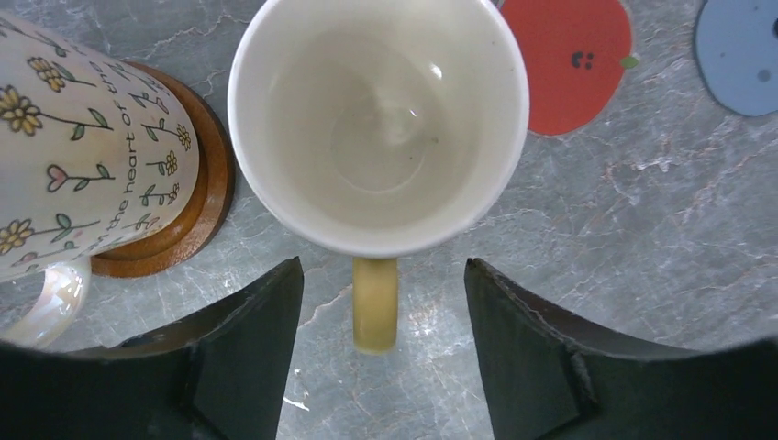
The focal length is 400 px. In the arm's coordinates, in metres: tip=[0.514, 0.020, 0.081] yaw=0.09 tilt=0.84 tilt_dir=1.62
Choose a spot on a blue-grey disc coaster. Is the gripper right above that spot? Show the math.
Blue-grey disc coaster: at (739, 49)
Spot straight below the gripper: (382, 265)
Error right in the image ≈ 0.197 m
Error up in the image ≈ 0.108 m
Image right, in the arm's axes = (cos(yaw), sin(yaw)) = (cos(0.09), sin(0.09)) = (0.996, 0.090)
Image up, in the arm's axes = (-sin(yaw), cos(yaw)) = (-0.090, 0.996)
Move = error right × image right + error up × image up = 0.197 × (0.996, 0.090) + 0.108 × (-0.090, 0.996) = (0.186, 0.125) m
Target = tip + move = (0.514, 0.020) + (0.186, 0.125) = (0.700, 0.145) m
Length of the move = √(0.186² + 0.125²) = 0.224 m
Lined up (within 0.02 m)? 0.224 ≥ 0.02, so no
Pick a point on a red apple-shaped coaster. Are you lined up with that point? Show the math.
Red apple-shaped coaster: at (568, 60)
Spot straight below the gripper: (382, 265)
Error right in the image ≈ 0.103 m
Error up in the image ≈ 0.101 m
Image right, in the arm's axes = (cos(yaw), sin(yaw)) = (cos(0.09), sin(0.09)) = (0.996, 0.090)
Image up, in the arm's axes = (-sin(yaw), cos(yaw)) = (-0.090, 0.996)
Move = error right × image right + error up × image up = 0.103 × (0.996, 0.090) + 0.101 × (-0.090, 0.996) = (0.093, 0.110) m
Target = tip + move = (0.514, 0.020) + (0.093, 0.110) = (0.607, 0.130) m
Length of the move = √(0.093² + 0.110²) = 0.144 m
Lined up (within 0.02 m)? 0.144 ≥ 0.02, so no
